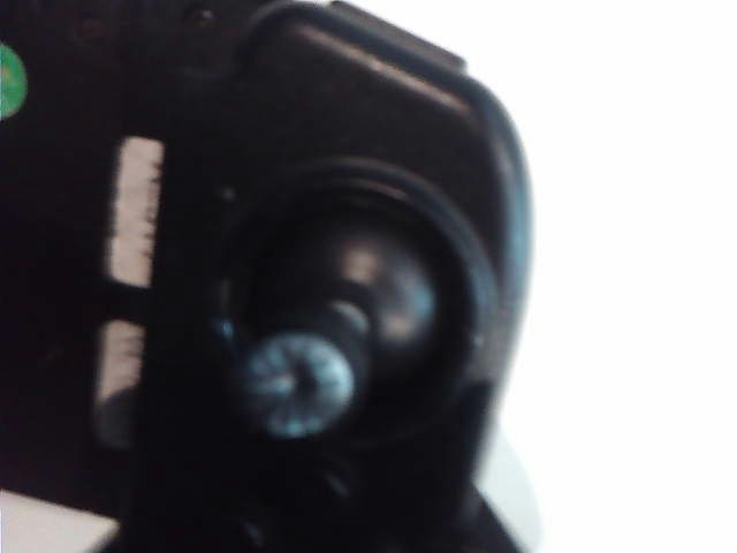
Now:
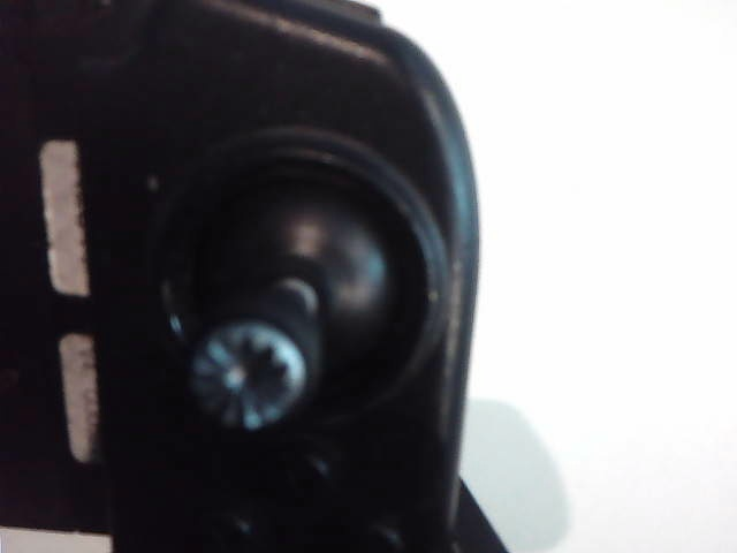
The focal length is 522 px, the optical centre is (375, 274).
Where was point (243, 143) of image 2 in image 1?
moved
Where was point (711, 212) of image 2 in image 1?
out of view
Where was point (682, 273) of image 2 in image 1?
out of view
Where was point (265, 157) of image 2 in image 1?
moved
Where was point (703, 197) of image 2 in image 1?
out of view
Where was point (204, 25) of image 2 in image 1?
moved
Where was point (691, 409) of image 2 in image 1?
out of view
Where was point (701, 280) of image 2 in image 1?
out of view
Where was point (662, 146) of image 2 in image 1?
out of view
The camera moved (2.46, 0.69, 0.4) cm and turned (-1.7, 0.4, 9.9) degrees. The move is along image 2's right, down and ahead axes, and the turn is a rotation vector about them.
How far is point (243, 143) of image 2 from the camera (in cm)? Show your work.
In image 1: it moved, so can't triangulate
Depth ≈ 6.7 cm
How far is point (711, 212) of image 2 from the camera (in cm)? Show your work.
In image 1: out of view, so can't triangulate
Depth ≈ 9.8 cm
